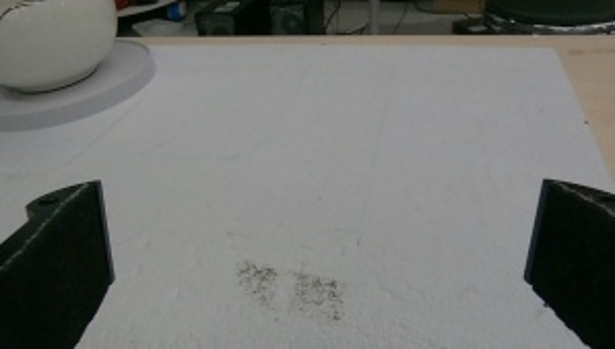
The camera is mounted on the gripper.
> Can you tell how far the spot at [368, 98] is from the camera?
0.343 m.
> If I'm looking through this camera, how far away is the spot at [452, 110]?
0.318 m.
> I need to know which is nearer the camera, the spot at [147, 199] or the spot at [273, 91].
The spot at [147, 199].
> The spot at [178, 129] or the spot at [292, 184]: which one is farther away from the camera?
The spot at [178, 129].
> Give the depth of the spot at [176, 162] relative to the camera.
0.289 m.
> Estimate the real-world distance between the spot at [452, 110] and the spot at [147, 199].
0.212 m.
